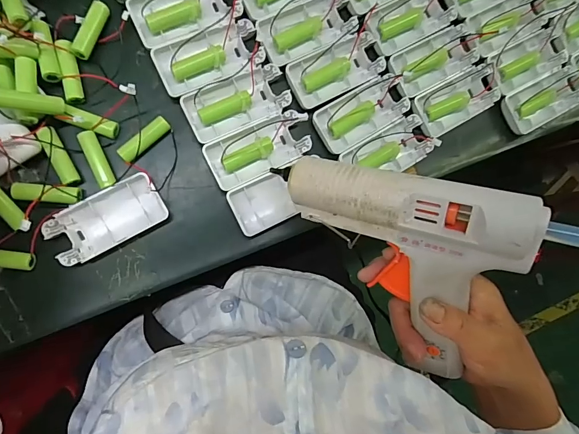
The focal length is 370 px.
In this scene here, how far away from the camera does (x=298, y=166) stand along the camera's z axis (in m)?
0.285

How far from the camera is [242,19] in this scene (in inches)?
13.23

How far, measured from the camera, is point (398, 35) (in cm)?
37.3

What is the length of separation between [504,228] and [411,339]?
4.69 inches

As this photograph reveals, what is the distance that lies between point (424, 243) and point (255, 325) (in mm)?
191

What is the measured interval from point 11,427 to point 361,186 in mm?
735

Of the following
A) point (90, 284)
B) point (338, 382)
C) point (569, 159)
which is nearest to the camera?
point (338, 382)

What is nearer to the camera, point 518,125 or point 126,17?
point 126,17

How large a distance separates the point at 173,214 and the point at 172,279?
0.196 feet

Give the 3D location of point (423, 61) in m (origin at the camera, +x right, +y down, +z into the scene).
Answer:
(0.130, -0.150, 0.365)

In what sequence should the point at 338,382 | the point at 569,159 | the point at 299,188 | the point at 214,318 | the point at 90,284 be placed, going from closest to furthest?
1. the point at 338,382
2. the point at 299,188
3. the point at 90,284
4. the point at 214,318
5. the point at 569,159

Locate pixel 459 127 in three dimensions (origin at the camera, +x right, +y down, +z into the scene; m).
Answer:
(0.171, -0.090, 0.376)

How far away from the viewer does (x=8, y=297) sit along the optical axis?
0.300 metres

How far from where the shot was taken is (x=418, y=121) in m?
0.364

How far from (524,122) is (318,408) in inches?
13.86

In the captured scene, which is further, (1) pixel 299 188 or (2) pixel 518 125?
(2) pixel 518 125

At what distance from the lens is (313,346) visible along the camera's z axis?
0.800 feet

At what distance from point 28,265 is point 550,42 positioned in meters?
0.547

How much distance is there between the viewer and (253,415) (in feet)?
0.726

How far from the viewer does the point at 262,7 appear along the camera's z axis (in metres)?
0.349

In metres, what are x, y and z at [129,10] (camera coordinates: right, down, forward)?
(-0.136, -0.175, 0.318)

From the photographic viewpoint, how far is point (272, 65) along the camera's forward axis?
339 millimetres

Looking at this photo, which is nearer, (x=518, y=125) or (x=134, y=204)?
(x=134, y=204)
